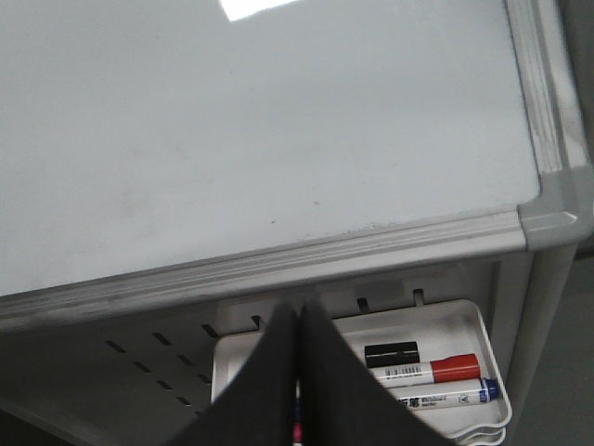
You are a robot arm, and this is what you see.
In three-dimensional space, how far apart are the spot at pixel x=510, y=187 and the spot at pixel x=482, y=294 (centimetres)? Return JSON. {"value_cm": 15.5}
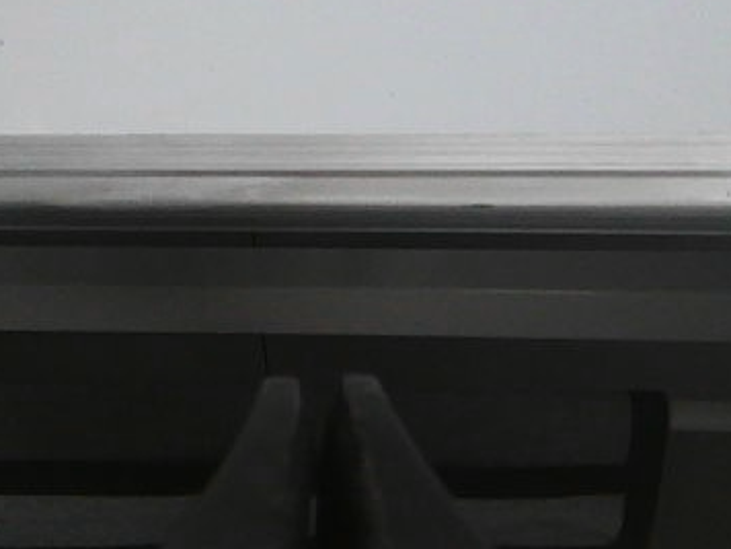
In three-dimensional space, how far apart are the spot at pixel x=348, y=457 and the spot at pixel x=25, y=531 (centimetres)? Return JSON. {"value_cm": 34.3}
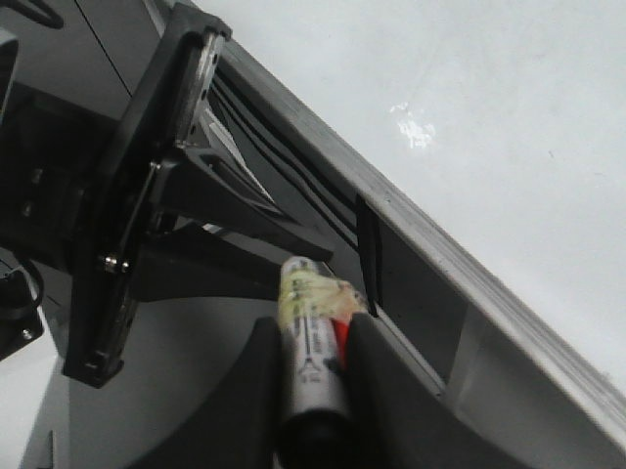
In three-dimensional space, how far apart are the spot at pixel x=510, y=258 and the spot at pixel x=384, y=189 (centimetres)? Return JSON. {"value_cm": 8.9}
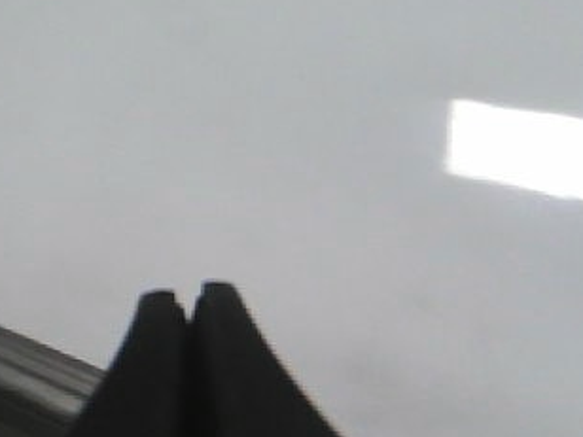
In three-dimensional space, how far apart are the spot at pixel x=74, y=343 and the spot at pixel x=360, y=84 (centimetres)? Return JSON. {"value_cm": 13.6}
